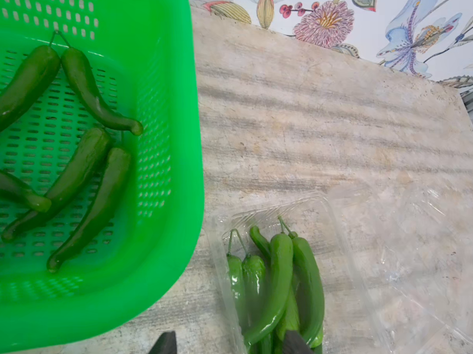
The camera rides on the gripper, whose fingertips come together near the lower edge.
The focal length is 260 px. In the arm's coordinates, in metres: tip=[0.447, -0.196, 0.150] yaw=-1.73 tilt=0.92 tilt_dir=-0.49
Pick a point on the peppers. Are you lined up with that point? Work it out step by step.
Peppers: at (278, 295)
Where the gripper would land, going straight down: (165, 328)
Offset right in the picture ≈ 0.076 m
Offset up in the picture ≈ 0.023 m
Picture right, in the arm's axes = (cos(yaw), sin(yaw)) = (cos(-1.73), sin(-1.73)) = (-0.159, -0.987)
Picture up, in the arm's axes = (-sin(yaw), cos(yaw)) = (0.987, -0.159)
Move = offset right × picture right + offset up × picture up = 0.076 × (-0.159, -0.987) + 0.023 × (0.987, -0.159) = (0.011, -0.079) m
New position = tip + move = (0.447, -0.196) + (0.011, -0.079) = (0.458, -0.275) m
Length of the move = √(0.011² + (-0.079)²) = 0.080 m
Lined up (within 0.02 m)? 0.080 ≥ 0.02, so no
